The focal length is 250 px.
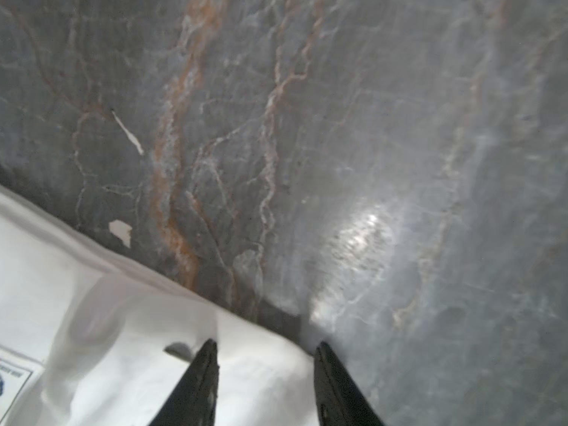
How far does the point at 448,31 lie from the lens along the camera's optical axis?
8.7cm

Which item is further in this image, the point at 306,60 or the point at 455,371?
the point at 455,371

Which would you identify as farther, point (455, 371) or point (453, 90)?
point (455, 371)

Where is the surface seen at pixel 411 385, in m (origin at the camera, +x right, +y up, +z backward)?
(0.059, -0.075, -0.124)

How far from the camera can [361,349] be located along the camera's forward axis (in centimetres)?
11.6

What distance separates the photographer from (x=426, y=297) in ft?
0.370

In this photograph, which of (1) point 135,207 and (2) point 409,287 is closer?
(1) point 135,207

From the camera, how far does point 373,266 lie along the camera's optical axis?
107 millimetres

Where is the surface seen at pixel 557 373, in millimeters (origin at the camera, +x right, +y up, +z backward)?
(129, -71, -130)

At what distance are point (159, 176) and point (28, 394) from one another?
10.2 centimetres

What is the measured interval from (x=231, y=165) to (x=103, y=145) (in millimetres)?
44

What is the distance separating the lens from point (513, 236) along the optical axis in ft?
0.360

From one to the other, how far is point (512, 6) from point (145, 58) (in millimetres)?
121

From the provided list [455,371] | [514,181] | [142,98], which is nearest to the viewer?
[142,98]

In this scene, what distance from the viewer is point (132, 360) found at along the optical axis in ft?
0.324

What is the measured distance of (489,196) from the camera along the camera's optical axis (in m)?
0.104

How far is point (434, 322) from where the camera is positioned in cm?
11.6

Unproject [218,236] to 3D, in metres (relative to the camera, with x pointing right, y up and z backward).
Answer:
(-0.026, -0.008, -0.097)

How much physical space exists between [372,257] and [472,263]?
1.69 inches

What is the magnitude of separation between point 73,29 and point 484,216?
159 millimetres

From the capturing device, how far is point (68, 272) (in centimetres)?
9.0

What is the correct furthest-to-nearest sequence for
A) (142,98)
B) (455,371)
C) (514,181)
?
(455,371) > (514,181) > (142,98)

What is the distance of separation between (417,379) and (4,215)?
180 millimetres
